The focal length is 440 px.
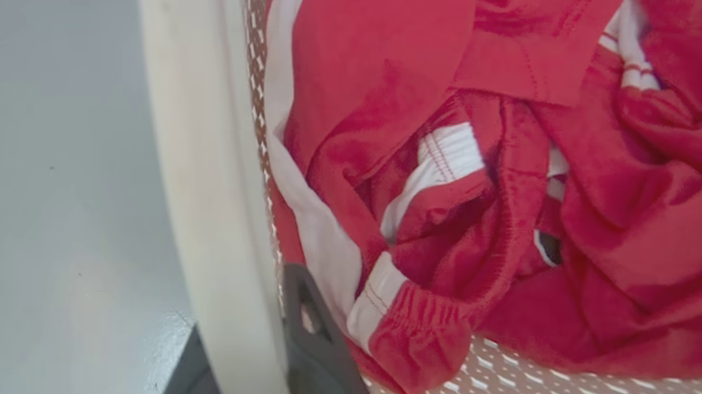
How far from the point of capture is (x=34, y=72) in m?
0.192

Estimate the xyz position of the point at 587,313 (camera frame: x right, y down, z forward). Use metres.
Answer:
(0.092, 0.046, 0.187)

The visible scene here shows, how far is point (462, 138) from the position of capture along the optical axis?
169mm

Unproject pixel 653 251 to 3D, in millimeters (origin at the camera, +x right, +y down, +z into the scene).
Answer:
(107, 20, 175)

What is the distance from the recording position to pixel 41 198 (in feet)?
0.609

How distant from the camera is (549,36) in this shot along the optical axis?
0.604 ft

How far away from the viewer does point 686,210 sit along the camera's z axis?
175mm

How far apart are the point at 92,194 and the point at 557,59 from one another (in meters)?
0.198

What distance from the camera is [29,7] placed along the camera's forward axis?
195 mm

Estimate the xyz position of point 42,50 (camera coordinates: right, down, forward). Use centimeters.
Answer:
(-14.3, -7.0, 19.4)

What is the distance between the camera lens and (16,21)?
19.3 centimetres

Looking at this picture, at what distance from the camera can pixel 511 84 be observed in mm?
175

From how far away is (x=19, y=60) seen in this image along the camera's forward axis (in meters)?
0.191
